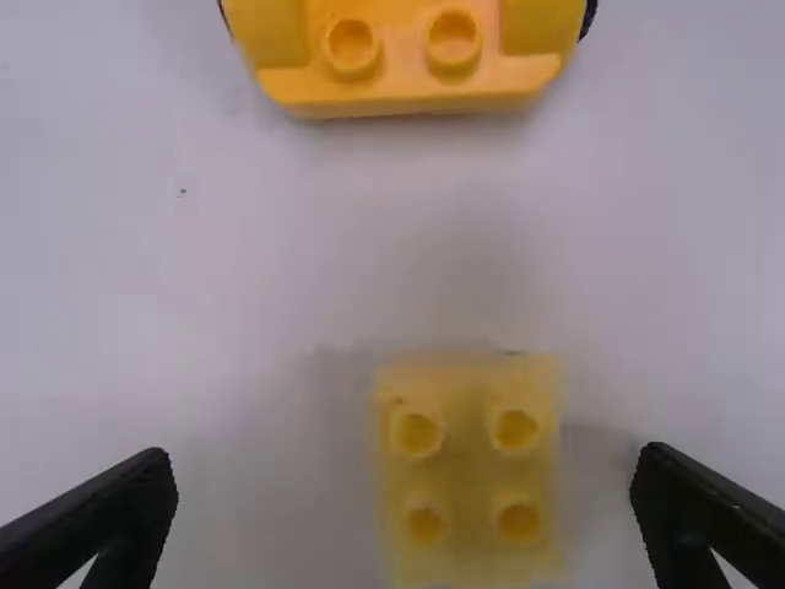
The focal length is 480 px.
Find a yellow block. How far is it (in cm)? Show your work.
Pixel: (328, 58)
Opposite edges: (248, 58), (567, 58)
Size in the image = 567 - 248 = 319 px
Actual size ≈ 5.4 cm
Distance from the camera = focal length · actual size / size in the image = 480 · 5.4 / 319 = 8.1 cm
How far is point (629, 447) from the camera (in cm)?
10.2
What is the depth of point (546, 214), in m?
0.098
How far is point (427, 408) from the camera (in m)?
0.084
